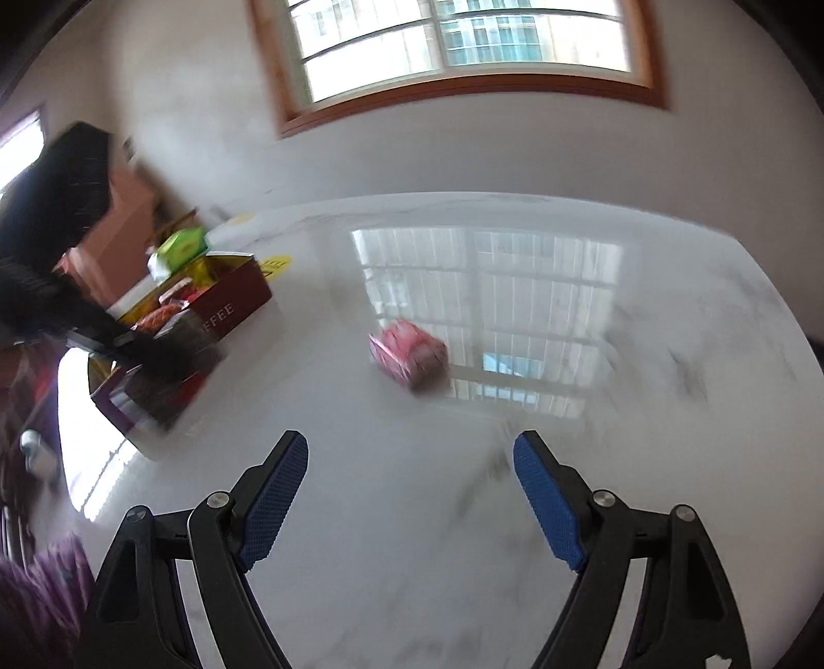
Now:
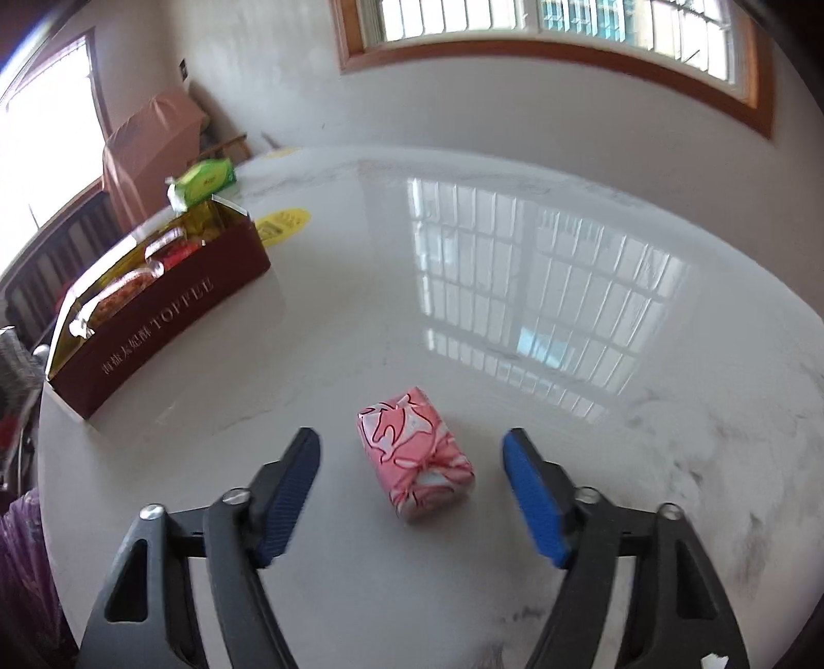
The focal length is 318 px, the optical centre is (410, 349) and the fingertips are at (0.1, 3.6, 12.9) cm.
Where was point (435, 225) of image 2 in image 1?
[383, 270]
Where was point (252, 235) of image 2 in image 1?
[256, 271]
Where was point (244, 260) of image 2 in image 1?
[252, 291]
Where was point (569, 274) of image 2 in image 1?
[514, 285]
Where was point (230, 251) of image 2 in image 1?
[240, 285]
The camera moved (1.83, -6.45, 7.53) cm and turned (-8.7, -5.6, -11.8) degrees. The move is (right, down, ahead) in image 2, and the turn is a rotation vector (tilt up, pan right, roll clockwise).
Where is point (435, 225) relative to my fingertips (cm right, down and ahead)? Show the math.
Same point in image 1: (383, 270)
Lens distortion: small
Corrected for the turn = (383, 270) rotated by (8.7, 5.6, 11.8) degrees = (436, 216)
Shift in y = 216 - 225 = -9 px, too small to triangulate
Depth ~ 26.3 cm
Right of the camera ~ 2.2 cm
Down from the camera ~ -10.9 cm
From the fingertips = (right, down, depth) - fingertips = (2.2, -10.9, 26.3) - (0.1, 3.6, 12.9) = (2.1, -14.5, 13.4) cm
If I closed now, would that point be between the fingertips? no
